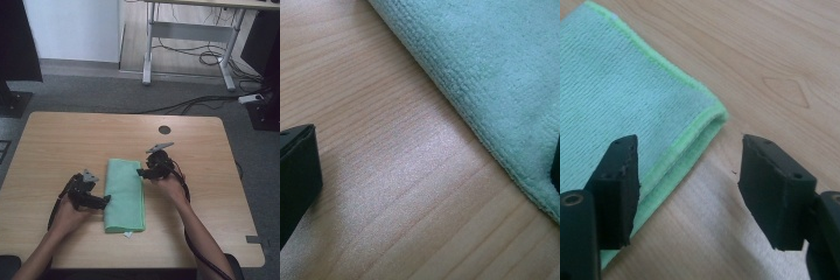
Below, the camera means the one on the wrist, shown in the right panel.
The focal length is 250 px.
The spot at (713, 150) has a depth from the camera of 139 mm.
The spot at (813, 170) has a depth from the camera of 137 mm.
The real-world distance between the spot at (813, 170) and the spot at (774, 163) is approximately 67 mm.
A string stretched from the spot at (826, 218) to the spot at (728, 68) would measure 117 mm.
